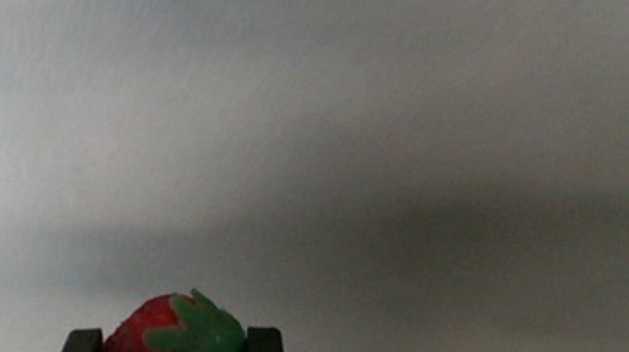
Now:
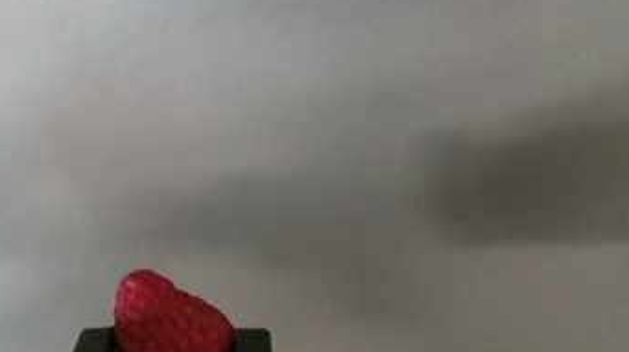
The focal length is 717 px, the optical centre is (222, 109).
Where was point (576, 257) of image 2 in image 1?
out of view
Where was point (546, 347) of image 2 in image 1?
out of view
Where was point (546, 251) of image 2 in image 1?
out of view
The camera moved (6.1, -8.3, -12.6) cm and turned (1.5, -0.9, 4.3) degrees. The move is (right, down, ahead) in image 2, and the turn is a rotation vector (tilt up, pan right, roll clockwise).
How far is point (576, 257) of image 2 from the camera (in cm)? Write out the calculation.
Same point in image 1: out of view, so can't triangulate
Estimated depth ≈ 20.2 cm
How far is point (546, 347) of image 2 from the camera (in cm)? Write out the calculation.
Same point in image 1: out of view, so can't triangulate
Estimated depth ≈ 21.5 cm
